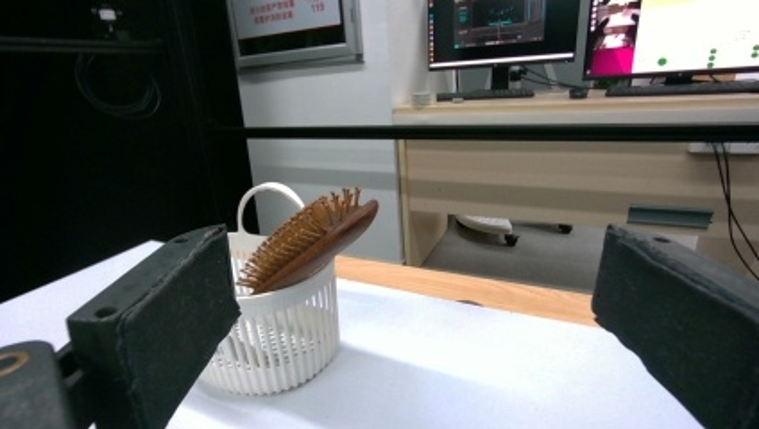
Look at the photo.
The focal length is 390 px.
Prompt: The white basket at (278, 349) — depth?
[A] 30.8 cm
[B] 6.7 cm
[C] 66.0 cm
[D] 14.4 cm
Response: A

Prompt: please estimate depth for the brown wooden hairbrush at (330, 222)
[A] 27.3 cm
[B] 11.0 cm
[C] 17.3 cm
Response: A

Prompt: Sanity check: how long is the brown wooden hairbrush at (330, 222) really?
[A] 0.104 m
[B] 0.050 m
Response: A

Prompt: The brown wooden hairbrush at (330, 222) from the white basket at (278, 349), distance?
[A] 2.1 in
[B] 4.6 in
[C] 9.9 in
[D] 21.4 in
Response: B

